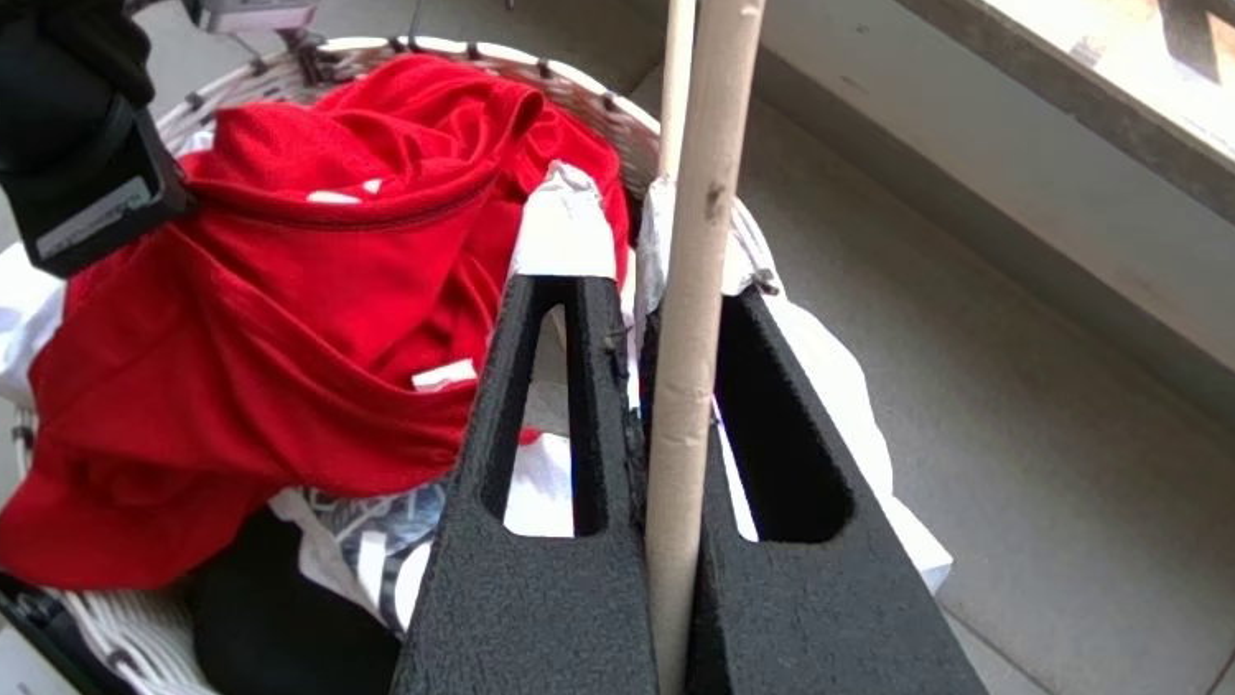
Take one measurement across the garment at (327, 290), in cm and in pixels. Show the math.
Actual size ≈ 29.3 cm
Endpoints: (86, 587), (500, 79)
Size in pixels = √((500 − 86)² + (587 − 79)²) = 655 px
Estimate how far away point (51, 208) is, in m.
0.341
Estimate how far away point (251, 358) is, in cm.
41.7
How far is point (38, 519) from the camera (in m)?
0.464
